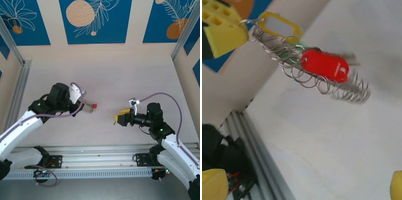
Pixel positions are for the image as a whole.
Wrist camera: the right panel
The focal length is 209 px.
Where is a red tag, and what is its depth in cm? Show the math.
Location: (324, 65)
Edges: (300, 57), (348, 72)
Size in pixels = √((348 − 300)² + (72 − 57)²) = 50 px
Real size ≈ 4.9 cm
Depth = focal length × real size ÷ size in pixels = 209 × 4.9 ÷ 50 = 20.5 cm
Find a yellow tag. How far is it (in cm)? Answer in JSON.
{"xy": [279, 25], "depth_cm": 77.3}
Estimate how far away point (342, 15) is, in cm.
58.2
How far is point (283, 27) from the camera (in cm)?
78.3
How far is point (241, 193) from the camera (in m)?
0.44
